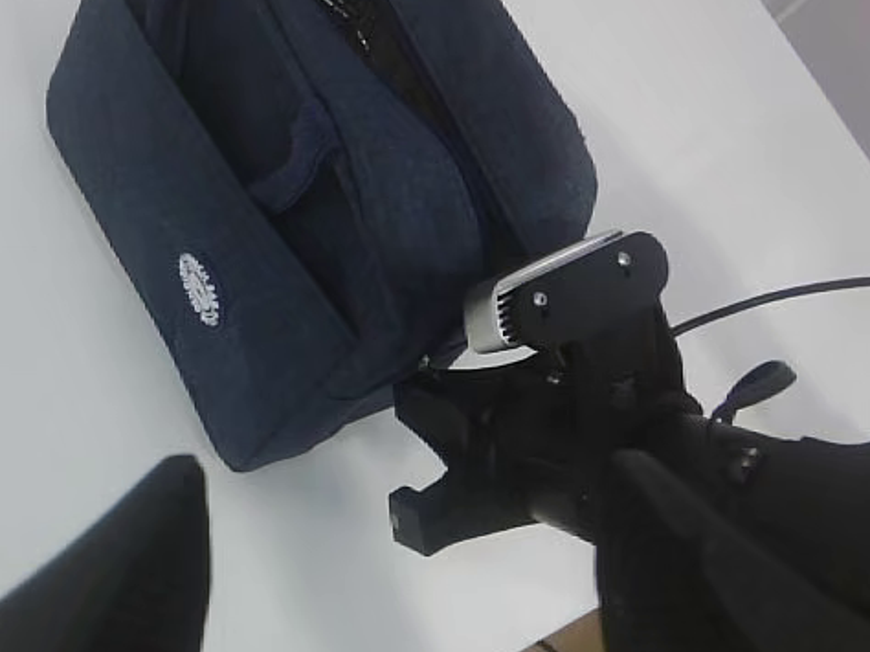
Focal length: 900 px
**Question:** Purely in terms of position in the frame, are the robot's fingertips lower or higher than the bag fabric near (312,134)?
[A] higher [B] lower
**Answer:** [B]

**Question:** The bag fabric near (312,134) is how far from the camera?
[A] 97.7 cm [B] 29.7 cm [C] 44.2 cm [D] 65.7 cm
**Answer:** [B]

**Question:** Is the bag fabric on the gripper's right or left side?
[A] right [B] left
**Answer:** [B]

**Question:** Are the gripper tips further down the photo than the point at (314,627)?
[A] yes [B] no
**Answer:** [B]

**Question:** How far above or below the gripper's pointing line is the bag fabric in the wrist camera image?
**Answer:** Up 1.1 cm.

